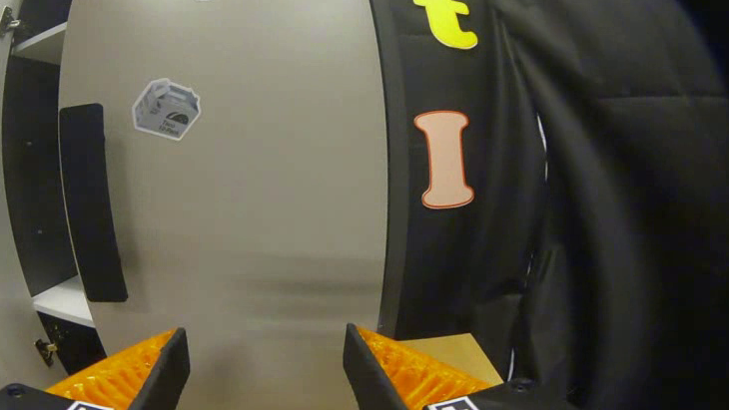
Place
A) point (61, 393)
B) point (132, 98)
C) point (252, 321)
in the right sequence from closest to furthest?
point (61, 393) → point (132, 98) → point (252, 321)

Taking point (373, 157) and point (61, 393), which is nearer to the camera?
point (61, 393)

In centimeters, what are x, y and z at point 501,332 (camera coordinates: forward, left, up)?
(83.2, -44.6, -41.7)

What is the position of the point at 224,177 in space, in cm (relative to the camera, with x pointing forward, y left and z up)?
(20.6, 9.7, 2.2)

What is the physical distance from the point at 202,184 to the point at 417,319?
82.2 cm

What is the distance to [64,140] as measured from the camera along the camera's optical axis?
13.1 centimetres

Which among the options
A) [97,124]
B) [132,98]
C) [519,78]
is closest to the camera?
[97,124]

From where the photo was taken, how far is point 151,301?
0.684 ft

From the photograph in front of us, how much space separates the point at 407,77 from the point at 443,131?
187mm

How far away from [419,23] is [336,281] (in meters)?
0.909

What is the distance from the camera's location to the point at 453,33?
840mm

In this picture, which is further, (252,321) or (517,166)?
(517,166)

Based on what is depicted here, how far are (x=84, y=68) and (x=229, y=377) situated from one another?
0.342 metres

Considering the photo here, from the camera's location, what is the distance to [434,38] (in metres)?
0.824

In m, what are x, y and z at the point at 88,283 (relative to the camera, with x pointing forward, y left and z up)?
(0.155, 0.188, -0.068)

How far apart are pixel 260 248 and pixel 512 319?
0.879 m

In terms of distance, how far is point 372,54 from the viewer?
213 mm

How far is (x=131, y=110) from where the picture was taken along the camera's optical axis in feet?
0.579

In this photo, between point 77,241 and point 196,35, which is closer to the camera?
point 77,241

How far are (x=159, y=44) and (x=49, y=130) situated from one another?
37.8 cm

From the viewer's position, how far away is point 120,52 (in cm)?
16.4

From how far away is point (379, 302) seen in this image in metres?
0.250

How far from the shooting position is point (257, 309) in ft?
0.758
